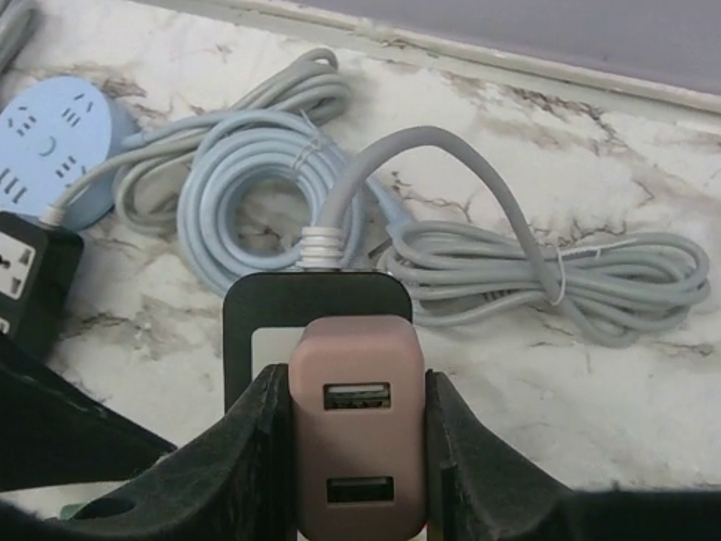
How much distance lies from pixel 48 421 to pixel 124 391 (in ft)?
0.712

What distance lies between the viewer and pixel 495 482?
0.080 meters

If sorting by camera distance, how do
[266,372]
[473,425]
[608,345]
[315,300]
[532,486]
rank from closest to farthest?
1. [532,486]
2. [473,425]
3. [266,372]
4. [315,300]
5. [608,345]

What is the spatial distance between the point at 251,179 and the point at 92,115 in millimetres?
144

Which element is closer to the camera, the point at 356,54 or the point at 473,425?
the point at 473,425

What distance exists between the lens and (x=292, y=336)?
0.164 metres

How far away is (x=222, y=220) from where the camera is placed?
1.248 feet

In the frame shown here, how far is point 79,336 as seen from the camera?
17.72 inches

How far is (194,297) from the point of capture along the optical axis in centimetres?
43.7

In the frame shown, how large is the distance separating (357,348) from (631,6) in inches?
12.64

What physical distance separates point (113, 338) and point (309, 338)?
0.357 meters

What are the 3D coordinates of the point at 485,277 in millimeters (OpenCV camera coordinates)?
(72, 4, 370)

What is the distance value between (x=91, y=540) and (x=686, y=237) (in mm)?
389

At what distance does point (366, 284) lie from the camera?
16.8 cm

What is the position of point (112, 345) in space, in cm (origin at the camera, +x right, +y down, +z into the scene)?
(-16.8, 5.1, 44.2)

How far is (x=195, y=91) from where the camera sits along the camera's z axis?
0.483 meters

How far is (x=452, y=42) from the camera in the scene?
440mm

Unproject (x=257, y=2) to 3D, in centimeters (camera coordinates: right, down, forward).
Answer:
(-7.5, -19.9, 49.0)

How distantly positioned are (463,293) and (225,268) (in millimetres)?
139

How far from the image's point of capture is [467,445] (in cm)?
9.4

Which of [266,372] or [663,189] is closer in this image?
[266,372]

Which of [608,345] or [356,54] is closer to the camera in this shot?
[608,345]

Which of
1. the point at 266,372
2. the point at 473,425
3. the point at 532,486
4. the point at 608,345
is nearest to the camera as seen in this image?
the point at 532,486
